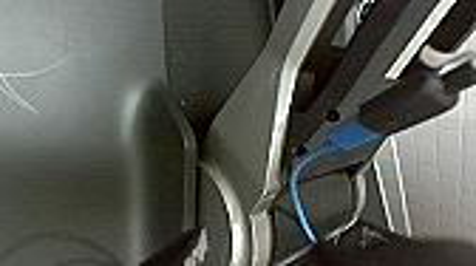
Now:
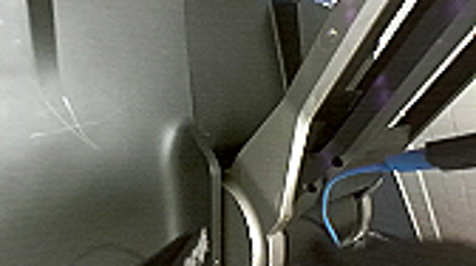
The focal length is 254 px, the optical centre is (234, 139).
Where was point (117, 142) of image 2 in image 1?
[62, 103]
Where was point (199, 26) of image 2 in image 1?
out of view
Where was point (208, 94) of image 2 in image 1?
[186, 55]
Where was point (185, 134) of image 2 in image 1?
[155, 99]
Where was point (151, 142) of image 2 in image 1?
[110, 106]
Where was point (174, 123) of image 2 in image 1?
[141, 84]
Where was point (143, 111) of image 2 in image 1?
[99, 65]
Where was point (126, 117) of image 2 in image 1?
[75, 70]
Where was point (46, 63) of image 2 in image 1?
out of view
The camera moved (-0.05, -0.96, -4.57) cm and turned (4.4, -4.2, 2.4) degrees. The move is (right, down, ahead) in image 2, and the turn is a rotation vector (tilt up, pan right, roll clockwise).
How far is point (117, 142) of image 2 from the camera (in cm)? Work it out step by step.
Match in image 1: (62, 103)
Lens distortion: small
With the camera's turn undone = (62, 103) rotated by (-4.4, 4.2, -2.4) degrees = (88, 130)
Disparity in x = 88 - 117 = -29 px
Pixels from centre = 88 - 234 = -146 px
Depth = (focal length * move right - pixels from centre * move ahead) / disparity = (254 * (-0.05) - (-146) * (-4.57)) / (-29) = (-12.7 - 667.22) / (-29) = -679.92 / (-29) = 23.4 cm
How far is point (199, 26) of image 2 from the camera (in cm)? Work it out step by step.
Match in image 1: out of view, so can't triangulate
Depth: about 32.9 cm
